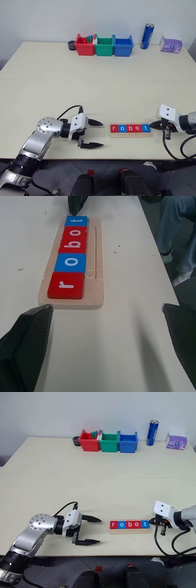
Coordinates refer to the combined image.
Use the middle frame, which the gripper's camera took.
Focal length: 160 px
Q: i need the depth for the spot at <23, 301>
Report lengths in inches.
A: 6.7
Q: Quick check: how far is the spot at <97, 226> from the spot at <23, 301>? Report lengths in inches.
A: 6.9
Q: need distance the spot at <140, 230> to the wooden tray at pixel <97, 277>
Report lengths in inches.
A: 5.6
Q: Which one is closer to the lens, the spot at <92, 218> or the wooden tray at pixel <97, 277>, in this image?
A: wooden tray at pixel <97, 277>
